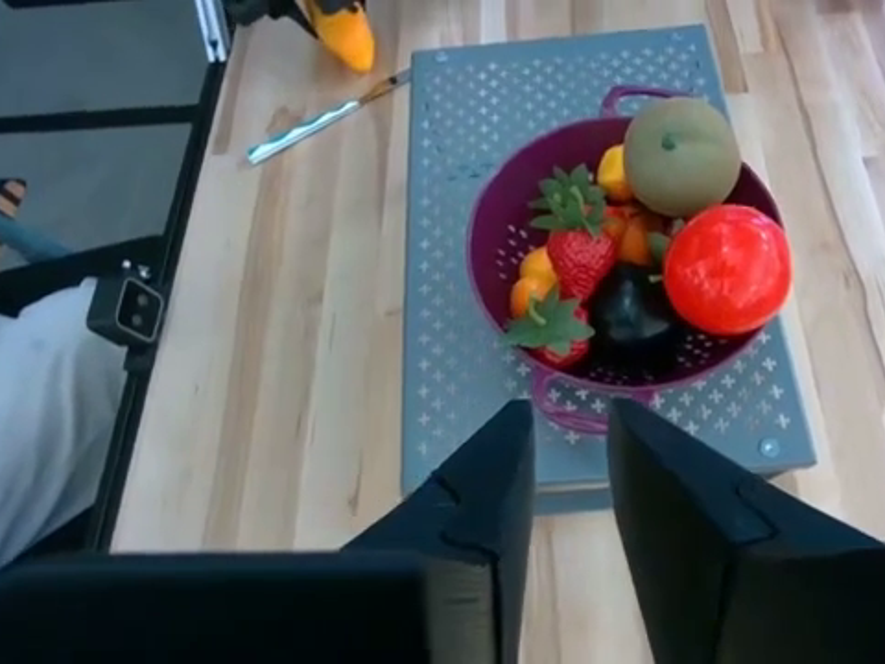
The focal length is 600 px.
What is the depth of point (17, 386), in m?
0.586
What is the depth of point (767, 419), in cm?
31.5
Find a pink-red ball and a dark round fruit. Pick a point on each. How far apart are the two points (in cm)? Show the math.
Pink-red ball: pixel (725, 268), depth ≈ 24.4 cm
Dark round fruit: pixel (631, 303), depth ≈ 27.8 cm
Offset in the image plane ≈ 3.5 cm
Depth offset = 27.8 − 24.4 = 3.4 cm
Total distance = √(offset in the image plane² + depth offset²) = √(3.5² + 3.4²) = 4.9 cm
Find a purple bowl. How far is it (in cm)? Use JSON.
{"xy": [491, 259], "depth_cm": 31.1}
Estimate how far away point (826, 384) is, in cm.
45.9
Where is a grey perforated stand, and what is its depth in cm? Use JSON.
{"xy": [474, 111], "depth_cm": 41.3}
